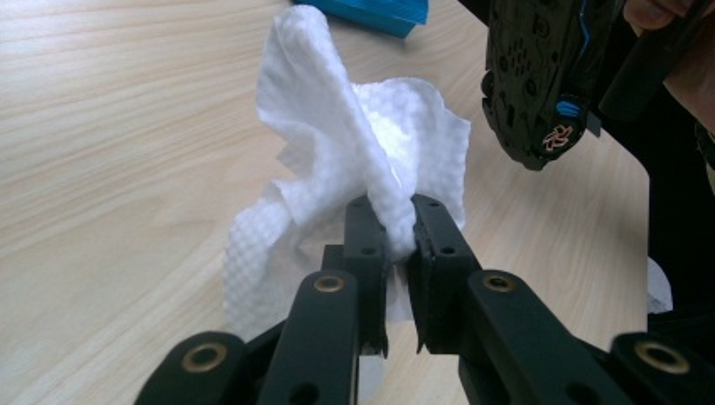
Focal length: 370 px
Calculate the distance from the wipe located at column 319, row 107 to the embossed sheet located at column 354, row 159. Report lengths in millimeters. Number only.
16
Calculate the distance from the surface at column 447, row 238 to the surface at column 392, row 95. Report lengths in millimeters. Number only.
44
Calculate the distance from the surface at column 626, row 115 to the surface at column 432, row 70. Report lengths in millimeters. Number only.
152
